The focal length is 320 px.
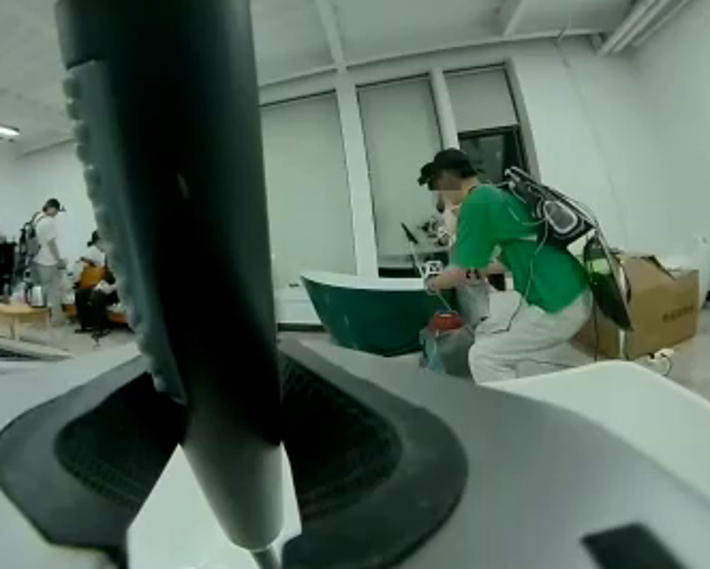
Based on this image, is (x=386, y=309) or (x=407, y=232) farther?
(x=407, y=232)

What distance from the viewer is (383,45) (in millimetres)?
2878

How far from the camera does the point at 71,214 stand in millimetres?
3520

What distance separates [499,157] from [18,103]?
5.88m

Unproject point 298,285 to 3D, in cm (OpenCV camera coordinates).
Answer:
(-62.2, 2.4, 369.7)

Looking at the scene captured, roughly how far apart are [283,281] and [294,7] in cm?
282.9

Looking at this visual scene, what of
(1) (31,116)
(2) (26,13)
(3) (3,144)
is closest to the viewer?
(2) (26,13)

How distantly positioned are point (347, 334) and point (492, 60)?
3.21 meters

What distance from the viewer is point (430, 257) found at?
3.60 m

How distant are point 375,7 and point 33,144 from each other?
5.91 m

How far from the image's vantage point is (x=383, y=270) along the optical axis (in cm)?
367.5

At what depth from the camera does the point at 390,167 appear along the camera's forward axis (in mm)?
3473

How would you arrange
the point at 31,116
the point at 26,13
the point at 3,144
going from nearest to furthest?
the point at 26,13 < the point at 31,116 < the point at 3,144

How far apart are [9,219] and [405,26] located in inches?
262.26

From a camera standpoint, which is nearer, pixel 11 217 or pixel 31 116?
pixel 31 116

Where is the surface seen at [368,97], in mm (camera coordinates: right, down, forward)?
(271, -2038, 3318)

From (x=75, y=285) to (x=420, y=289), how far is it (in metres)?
4.25

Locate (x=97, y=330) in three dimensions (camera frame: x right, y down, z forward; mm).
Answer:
(-2775, 715, 2956)

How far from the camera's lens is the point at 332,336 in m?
3.13

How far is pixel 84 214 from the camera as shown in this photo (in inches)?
137.71

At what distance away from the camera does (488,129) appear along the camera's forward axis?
10.998 feet

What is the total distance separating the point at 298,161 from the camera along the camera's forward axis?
3.43 metres
